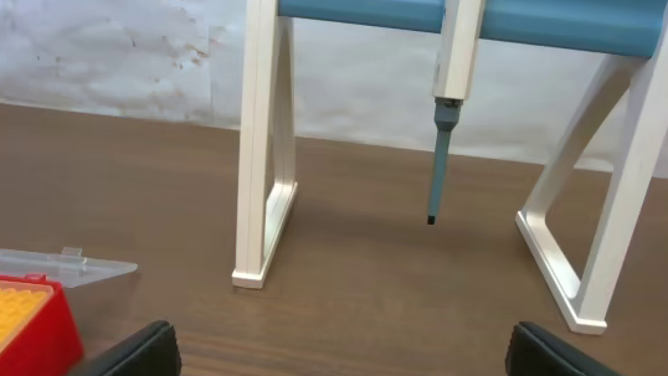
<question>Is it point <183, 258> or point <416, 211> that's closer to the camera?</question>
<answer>point <183, 258></answer>
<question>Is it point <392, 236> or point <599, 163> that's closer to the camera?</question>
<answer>point <392, 236></answer>
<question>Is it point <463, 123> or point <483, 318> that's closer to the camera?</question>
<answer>point <483, 318></answer>
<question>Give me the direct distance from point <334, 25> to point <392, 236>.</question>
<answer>12.0 inches</answer>
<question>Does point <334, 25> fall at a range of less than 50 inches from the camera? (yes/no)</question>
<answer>yes</answer>
